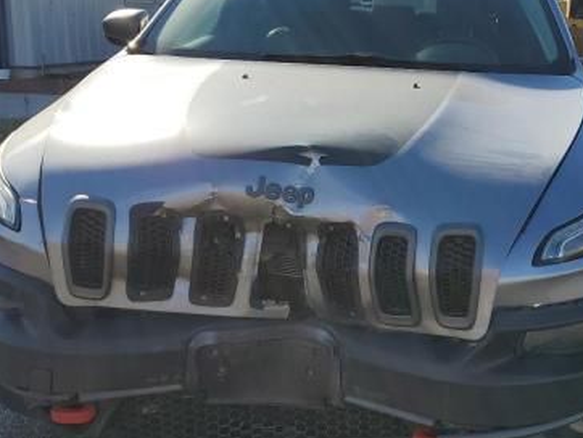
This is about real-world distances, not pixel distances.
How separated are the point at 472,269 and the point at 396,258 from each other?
0.61ft

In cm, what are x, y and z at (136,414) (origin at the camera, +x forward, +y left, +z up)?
(210, 43, -54)

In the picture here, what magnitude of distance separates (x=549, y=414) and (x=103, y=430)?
3.88ft

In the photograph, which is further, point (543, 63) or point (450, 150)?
point (543, 63)

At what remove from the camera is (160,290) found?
6.32 ft

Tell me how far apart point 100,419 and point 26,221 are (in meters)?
0.57

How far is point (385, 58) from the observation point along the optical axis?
2.86 meters

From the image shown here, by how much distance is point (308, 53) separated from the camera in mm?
2912

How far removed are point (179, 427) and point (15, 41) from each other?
31.2 ft

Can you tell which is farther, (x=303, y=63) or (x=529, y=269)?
(x=303, y=63)

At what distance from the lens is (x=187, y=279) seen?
190 centimetres

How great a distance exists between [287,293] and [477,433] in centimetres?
59

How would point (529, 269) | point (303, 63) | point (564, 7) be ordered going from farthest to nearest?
point (564, 7)
point (303, 63)
point (529, 269)

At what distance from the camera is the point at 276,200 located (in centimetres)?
185

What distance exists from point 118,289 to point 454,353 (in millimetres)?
868

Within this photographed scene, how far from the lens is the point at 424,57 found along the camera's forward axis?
286cm

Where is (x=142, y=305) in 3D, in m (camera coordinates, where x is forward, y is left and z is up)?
(1.94, 0.38, -0.22)

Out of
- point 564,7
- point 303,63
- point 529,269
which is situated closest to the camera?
point 529,269

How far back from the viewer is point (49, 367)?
192cm

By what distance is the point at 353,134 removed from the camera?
2025 millimetres

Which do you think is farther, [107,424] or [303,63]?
[303,63]

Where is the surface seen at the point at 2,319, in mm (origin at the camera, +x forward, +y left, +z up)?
(2035, 764, -266)

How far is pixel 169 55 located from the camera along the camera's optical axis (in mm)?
2942
